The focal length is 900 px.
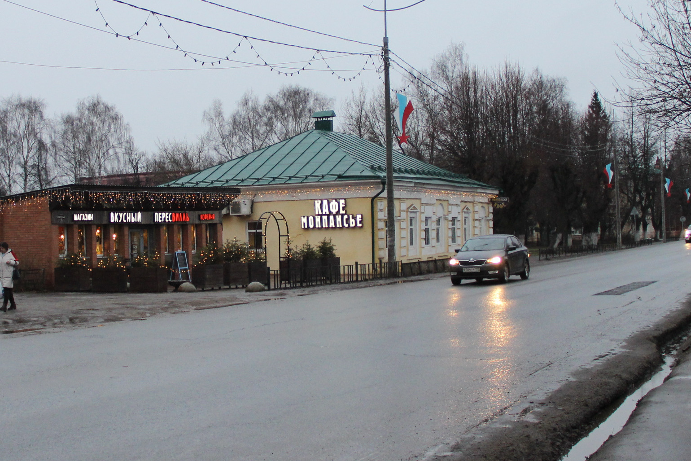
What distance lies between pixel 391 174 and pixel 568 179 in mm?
33542

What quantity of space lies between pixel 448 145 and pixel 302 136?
19.2 metres

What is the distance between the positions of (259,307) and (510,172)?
124ft

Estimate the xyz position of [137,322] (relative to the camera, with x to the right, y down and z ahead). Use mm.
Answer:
(-4543, 1995, 19263)

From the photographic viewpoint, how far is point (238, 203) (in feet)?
125

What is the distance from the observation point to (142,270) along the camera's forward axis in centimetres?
2912

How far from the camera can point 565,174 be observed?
65.0 m

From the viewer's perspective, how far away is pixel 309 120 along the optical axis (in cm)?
7537

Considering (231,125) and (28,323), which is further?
(231,125)

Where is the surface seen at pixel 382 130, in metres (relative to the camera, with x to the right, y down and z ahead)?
(2.85, -7.92, 71.48)

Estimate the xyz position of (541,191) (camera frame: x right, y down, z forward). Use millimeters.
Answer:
(14881, -3083, 71146)

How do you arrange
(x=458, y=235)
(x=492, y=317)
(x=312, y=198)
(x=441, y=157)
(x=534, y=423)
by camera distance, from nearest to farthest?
(x=534, y=423) < (x=492, y=317) < (x=312, y=198) < (x=458, y=235) < (x=441, y=157)

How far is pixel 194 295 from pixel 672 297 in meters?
13.4

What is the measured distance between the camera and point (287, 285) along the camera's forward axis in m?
32.2

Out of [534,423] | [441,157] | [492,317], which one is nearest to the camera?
[534,423]

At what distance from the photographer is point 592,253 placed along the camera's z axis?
66703 millimetres

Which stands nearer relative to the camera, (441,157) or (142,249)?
(142,249)

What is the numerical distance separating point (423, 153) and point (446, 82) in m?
5.68

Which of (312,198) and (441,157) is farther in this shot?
(441,157)

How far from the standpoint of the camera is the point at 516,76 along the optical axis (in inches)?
2591

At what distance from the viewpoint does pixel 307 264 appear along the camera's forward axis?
33.0 metres

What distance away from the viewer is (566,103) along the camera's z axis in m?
80.3

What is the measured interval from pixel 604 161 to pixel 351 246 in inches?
1758
